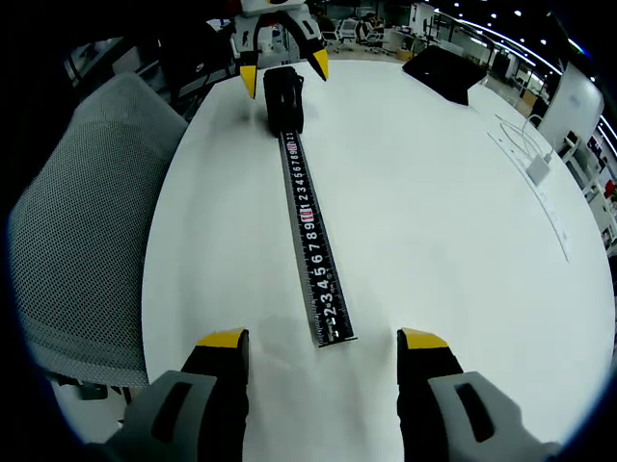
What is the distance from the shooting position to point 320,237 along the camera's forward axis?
159 mm

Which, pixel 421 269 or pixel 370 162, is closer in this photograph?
pixel 421 269

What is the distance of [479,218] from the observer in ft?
0.577

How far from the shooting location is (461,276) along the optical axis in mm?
149

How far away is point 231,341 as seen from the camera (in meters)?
0.085

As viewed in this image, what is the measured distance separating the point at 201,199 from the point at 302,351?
0.606ft

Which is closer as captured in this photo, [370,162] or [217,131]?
[370,162]

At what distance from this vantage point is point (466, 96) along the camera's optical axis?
0.305 m

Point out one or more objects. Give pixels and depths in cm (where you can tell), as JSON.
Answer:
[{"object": "grey mesh chair", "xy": [88, 213]}, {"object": "case", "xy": [284, 101], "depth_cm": 19.9}]

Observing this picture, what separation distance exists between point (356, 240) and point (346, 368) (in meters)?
0.103

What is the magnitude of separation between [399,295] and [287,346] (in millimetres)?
93

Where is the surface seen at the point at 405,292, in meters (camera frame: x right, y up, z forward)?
(0.070, -0.044, 0.147)

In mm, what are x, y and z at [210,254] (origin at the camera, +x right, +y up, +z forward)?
(-96, -17, 169)

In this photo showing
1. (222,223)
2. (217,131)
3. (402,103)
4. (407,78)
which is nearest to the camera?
(222,223)

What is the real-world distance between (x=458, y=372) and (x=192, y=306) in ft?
0.619

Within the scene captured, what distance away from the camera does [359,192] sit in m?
0.194

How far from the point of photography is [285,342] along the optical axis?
0.440ft

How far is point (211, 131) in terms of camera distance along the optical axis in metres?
0.271
